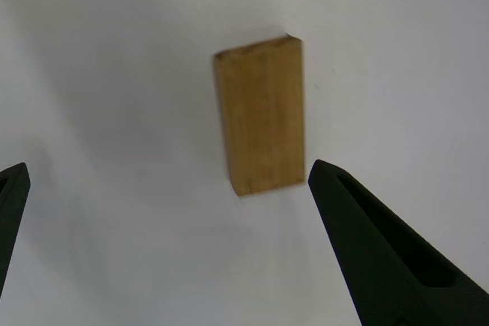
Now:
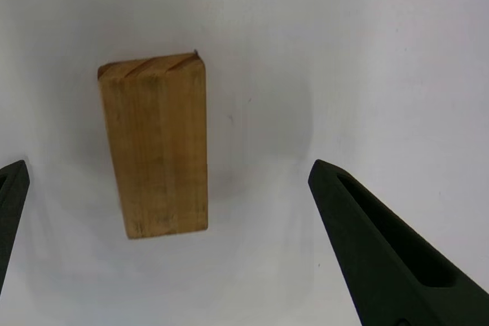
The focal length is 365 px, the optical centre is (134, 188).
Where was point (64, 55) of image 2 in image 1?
[170, 63]
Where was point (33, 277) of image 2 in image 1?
[136, 269]
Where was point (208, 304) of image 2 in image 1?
[297, 290]
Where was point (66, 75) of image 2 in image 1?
[171, 79]
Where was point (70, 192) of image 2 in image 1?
[171, 184]
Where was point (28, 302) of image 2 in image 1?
[130, 295]
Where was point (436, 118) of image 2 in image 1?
out of view
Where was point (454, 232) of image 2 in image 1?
out of view
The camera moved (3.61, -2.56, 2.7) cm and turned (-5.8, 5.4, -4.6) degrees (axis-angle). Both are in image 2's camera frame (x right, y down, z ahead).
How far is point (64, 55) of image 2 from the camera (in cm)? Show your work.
Same point in image 1: (170, 63)
Lens distortion: small
With the camera's turn undone = (170, 63) rotated by (5.8, -5.4, 4.6) degrees = (148, 23)
Shift in x = 148 - 64 = 84 px
Pixels from centre = 148 - 134 = 14 px
Depth = (focal length × move right - pixels from centre × move ahead) / shift = (365 × 3.61 - 14 × 2.7) / 84 = (1317.65 - 37.8) / 84 = 1279.85 / 84 = 15.2 cm
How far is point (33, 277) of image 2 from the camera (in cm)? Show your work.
Same point in image 1: (136, 269)
Lens distortion: small
With the camera's turn undone = (136, 269) rotated by (5.8, -5.4, 4.6) degrees = (97, 230)
Shift in x = 97 - 33 = 64 px
Pixels from centre = 97 - 134 = -37 px
Depth = (focal length × move right - pixels from centre × move ahead) / shift = (365 × 3.61 - (-37) × 2.7) / 64 = (1317.65 - (-99.9)) / 64 = 1417.55 / 64 = 22.1 cm
